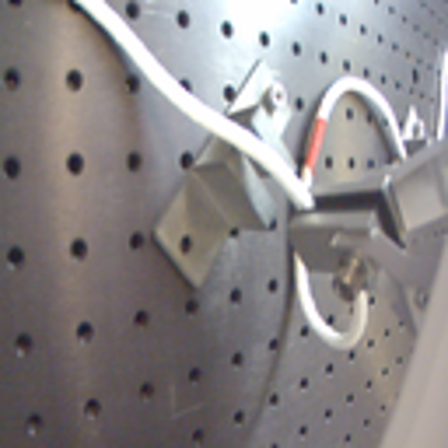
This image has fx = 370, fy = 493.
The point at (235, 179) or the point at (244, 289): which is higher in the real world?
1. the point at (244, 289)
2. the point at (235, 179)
2
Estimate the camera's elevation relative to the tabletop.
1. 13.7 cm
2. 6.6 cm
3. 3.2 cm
1
